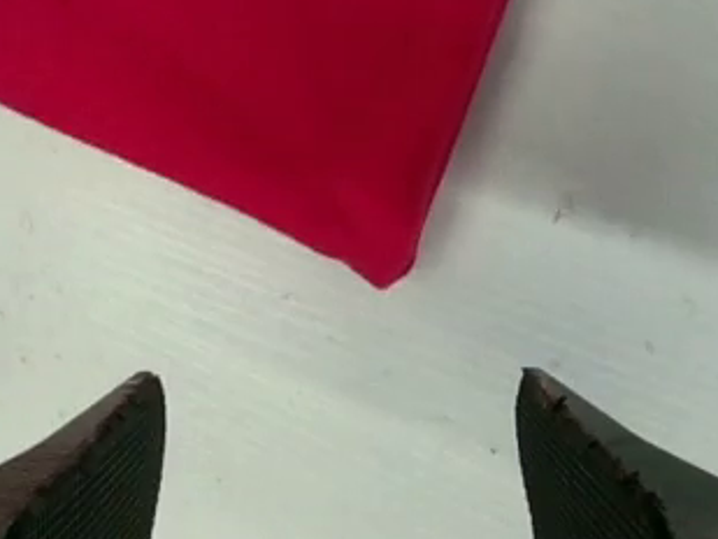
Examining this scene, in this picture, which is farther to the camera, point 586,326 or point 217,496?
point 217,496

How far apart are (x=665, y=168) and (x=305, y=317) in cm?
9.2

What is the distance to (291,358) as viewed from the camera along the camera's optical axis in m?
0.23

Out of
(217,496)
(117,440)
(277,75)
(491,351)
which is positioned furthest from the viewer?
(217,496)

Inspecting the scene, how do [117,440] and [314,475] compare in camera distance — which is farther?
[314,475]

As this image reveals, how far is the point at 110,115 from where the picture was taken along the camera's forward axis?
202 mm

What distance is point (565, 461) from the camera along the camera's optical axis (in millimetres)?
119

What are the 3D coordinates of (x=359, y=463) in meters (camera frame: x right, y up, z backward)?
(0.000, -0.050, -0.239)

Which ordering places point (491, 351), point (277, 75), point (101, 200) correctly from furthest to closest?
point (101, 200)
point (491, 351)
point (277, 75)

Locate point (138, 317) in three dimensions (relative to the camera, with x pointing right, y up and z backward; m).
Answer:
(-0.059, -0.013, -0.243)

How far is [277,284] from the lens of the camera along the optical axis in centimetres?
22.0

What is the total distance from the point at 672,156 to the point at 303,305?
0.304 ft

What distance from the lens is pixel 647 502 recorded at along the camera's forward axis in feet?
0.30

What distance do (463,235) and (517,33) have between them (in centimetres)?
4.5

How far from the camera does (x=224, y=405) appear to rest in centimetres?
24.7

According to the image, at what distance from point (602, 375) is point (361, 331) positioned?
0.06 meters

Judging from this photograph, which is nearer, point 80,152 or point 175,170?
point 175,170

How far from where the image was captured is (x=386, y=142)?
182mm

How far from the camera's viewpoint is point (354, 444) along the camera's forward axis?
9.28 inches

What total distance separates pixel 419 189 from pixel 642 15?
5.3cm

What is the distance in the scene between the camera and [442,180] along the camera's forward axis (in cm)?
19.0

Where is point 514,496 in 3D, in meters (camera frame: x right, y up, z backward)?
(0.038, -0.055, -0.224)

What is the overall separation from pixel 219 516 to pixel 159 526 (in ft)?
0.09
